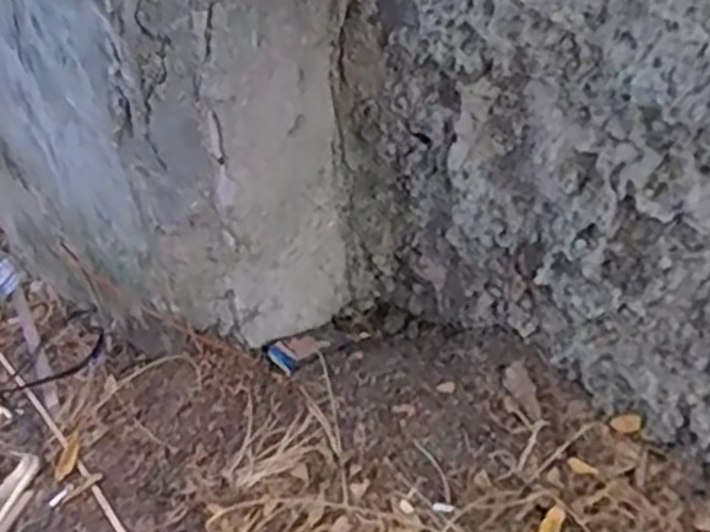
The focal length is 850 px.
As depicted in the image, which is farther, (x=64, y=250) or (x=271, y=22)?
(x=64, y=250)

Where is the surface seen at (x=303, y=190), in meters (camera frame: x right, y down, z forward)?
(-0.068, -0.099, 1.091)

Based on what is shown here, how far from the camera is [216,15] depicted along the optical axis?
881 millimetres

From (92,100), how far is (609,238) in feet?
2.003

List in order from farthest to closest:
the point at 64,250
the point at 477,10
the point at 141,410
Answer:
the point at 64,250, the point at 141,410, the point at 477,10

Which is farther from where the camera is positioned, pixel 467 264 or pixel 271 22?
pixel 467 264

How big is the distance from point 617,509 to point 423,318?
33.6 cm

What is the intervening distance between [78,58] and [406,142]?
0.413 meters

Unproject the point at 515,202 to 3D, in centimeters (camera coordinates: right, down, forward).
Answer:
(17.8, -7.6, 100.9)

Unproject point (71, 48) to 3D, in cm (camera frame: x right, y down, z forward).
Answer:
(-34.4, -26.5, 97.5)

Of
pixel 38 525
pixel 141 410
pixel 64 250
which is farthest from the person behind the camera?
pixel 64 250

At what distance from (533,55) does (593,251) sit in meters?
0.224

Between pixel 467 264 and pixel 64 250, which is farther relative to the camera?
pixel 64 250

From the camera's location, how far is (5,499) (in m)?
1.051

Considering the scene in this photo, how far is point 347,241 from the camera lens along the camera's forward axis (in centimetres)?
120.2

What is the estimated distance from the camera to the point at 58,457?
1.083 metres

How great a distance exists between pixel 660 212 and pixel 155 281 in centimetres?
60.5

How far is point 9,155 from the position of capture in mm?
1259

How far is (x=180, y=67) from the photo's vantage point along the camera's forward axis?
0.904 meters

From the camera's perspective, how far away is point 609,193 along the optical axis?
921 mm

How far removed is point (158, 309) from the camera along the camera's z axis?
1.144 meters

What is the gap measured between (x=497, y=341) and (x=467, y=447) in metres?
0.147

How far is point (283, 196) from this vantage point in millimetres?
1062
